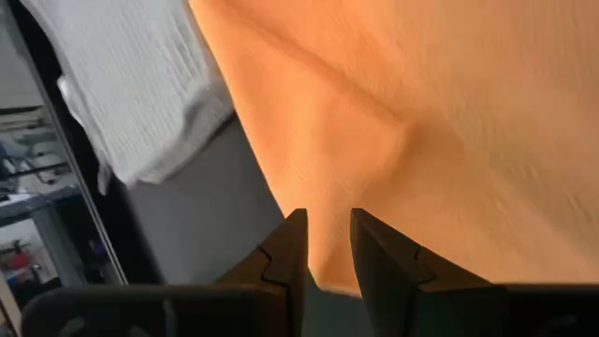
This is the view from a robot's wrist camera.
In the camera picture, the jaws need to travel toward the white-grey towel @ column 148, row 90 by going up.
Relative to the end effector, the white-grey towel falls on the left.
Along the tool axis, the white-grey towel sits beyond the tool tip by 101 mm.
